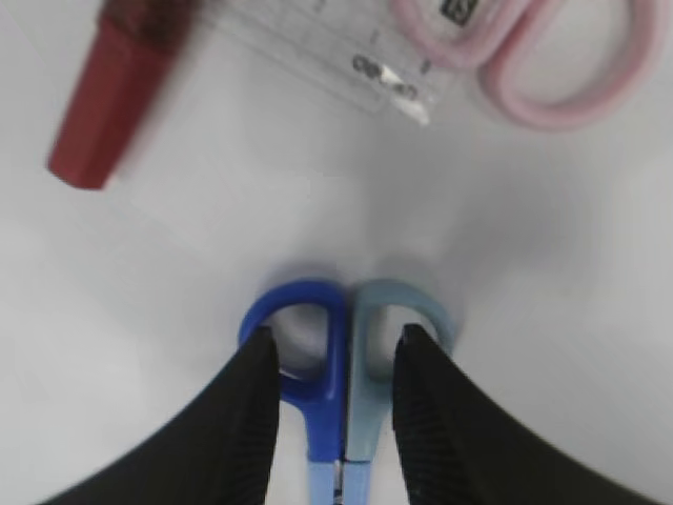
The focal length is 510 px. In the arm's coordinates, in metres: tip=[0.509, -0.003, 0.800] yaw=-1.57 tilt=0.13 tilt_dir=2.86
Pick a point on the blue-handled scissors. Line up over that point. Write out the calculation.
Blue-handled scissors: at (339, 359)
Where the gripper would land: (333, 332)
Offset right in the picture ~ 0.002 m
Offset up in the picture ~ -0.007 m
Picture right, in the arm's axes = (cos(yaw), sin(yaw)) = (cos(-1.57), sin(-1.57)) = (0.001, -1.000)
Picture up, in the arm's axes = (-sin(yaw), cos(yaw)) = (1.000, 0.001)
Move = offset right * picture right + offset up * picture up = 0.002 * (0.001, -1.000) + (-0.007) * (1.000, 0.001) = (-0.007, -0.002) m
Target = tip + move = (0.509, -0.003) + (-0.007, -0.002) = (0.502, -0.005) m
Distance to move = sqrt((-0.007)**2 + (-0.002)**2) = 0.007 m
Lined up before moving (within 0.02 m)? 0.007 < 0.02, so yes
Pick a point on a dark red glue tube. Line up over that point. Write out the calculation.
Dark red glue tube: at (110, 95)
Where the gripper would land: (333, 332)
Offset right in the picture ~ -0.040 m
Offset up in the picture ~ 0.057 m
Picture right, in the arm's axes = (cos(yaw), sin(yaw)) = (cos(-1.57), sin(-1.57)) = (0.001, -1.000)
Picture up, in the arm's axes = (-sin(yaw), cos(yaw)) = (1.000, 0.001)
Move = offset right * picture right + offset up * picture up = -0.040 * (0.001, -1.000) + 0.057 * (1.000, 0.001) = (0.057, 0.040) m
Target = tip + move = (0.509, -0.003) + (0.057, 0.040) = (0.566, 0.037) m
Distance to move = sqrt(0.057**2 + 0.040**2) = 0.070 m
Lined up before moving (within 0.02 m)? 0.070 >= 0.02, so no
